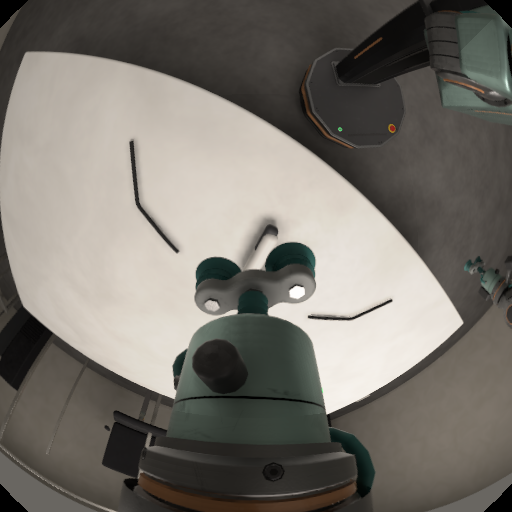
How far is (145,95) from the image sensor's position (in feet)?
1.170

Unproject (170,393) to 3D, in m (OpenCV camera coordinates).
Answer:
(-0.625, 1.005, 1.186)

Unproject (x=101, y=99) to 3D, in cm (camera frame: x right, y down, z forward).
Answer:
(-43.2, -43.8, 34.1)

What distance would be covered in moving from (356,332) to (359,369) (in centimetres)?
40.5

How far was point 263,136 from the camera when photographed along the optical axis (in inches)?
16.73

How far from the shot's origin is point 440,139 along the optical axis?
0.913 meters

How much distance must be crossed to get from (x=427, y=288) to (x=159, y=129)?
109.2 cm

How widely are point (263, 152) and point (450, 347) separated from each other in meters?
4.586

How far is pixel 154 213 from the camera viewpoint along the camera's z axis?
1.718ft

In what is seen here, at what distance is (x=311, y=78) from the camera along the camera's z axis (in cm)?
67.2

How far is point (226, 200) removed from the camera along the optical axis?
1.663ft

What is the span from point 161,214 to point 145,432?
2.991m

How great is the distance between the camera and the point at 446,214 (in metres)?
1.205

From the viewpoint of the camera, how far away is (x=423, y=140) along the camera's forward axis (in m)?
0.947

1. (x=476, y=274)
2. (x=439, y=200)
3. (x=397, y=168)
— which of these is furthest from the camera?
(x=476, y=274)

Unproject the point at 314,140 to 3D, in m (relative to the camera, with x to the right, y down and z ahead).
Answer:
(0.342, -0.675, 1.044)

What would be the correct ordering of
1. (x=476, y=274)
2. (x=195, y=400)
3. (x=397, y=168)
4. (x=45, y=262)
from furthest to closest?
(x=476, y=274) > (x=397, y=168) > (x=45, y=262) > (x=195, y=400)

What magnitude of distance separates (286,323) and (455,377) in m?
4.606

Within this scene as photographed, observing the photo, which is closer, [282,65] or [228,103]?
[228,103]

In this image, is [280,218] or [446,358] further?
[446,358]

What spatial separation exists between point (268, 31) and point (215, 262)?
1424 millimetres

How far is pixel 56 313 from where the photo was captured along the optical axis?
0.822 metres

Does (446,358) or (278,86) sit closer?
(278,86)
